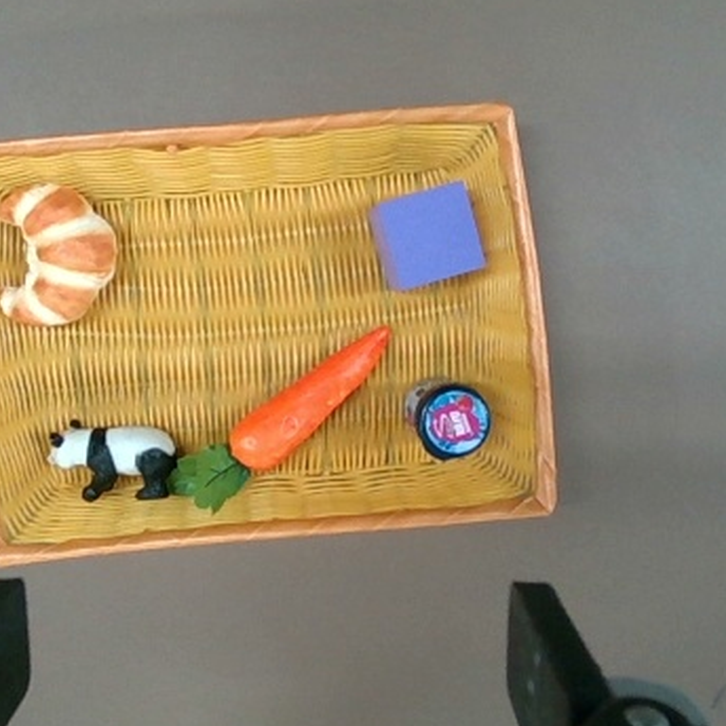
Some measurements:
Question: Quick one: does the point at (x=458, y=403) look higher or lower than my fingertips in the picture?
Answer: higher

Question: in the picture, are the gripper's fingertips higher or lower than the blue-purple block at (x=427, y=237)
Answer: lower

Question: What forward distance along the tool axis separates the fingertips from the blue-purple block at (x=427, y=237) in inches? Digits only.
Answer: 15.6

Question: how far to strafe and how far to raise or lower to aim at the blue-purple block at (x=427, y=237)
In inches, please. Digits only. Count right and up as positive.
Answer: 3.2, 3.3

